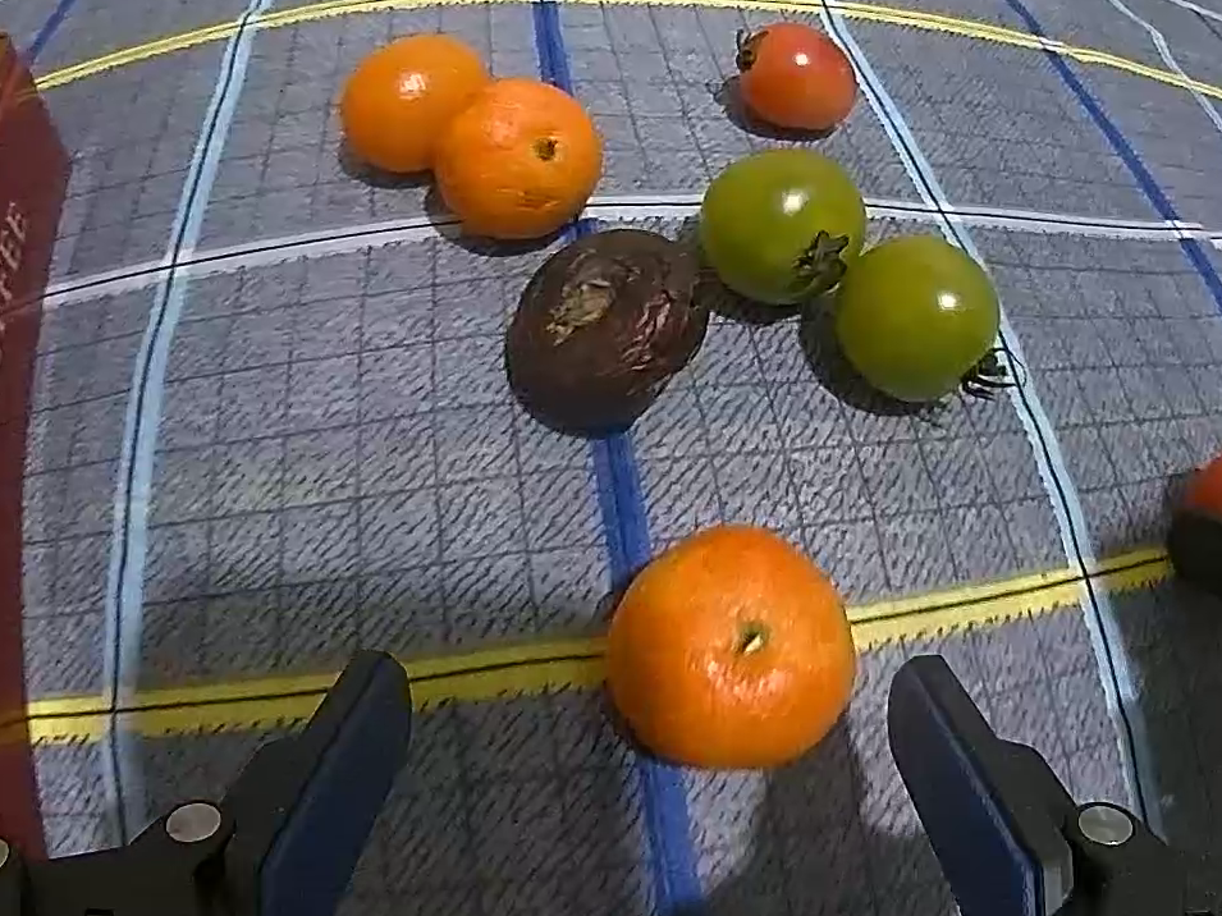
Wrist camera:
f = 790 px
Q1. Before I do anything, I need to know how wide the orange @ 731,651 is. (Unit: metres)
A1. 0.038

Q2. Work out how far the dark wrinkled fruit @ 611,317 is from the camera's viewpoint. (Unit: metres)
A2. 0.143

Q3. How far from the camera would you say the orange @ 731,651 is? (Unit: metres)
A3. 0.111

